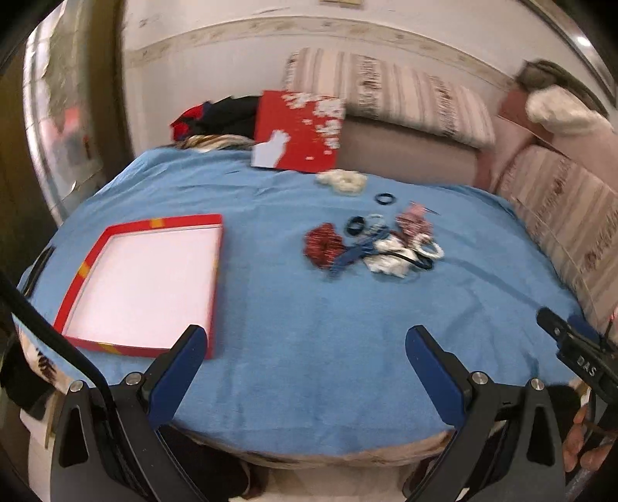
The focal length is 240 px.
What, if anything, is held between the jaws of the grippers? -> The jaws of both grippers are open and hold nothing.
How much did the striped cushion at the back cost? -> The price of the cushion cannot be determined from the photo.
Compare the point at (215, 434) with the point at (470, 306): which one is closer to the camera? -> point at (215, 434)
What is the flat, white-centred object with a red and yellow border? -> It appears to be an open, shallow box or tray with a white interior.
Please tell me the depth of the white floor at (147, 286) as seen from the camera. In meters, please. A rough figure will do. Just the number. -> 0.30
